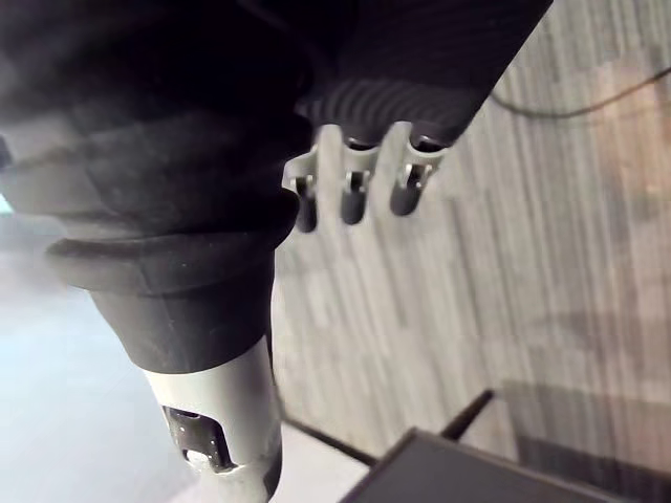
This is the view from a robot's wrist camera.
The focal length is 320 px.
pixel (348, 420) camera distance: 133 cm
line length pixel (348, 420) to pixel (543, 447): 77 cm
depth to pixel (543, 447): 72 cm
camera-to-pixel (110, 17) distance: 4 cm
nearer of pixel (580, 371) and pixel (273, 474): pixel (273, 474)
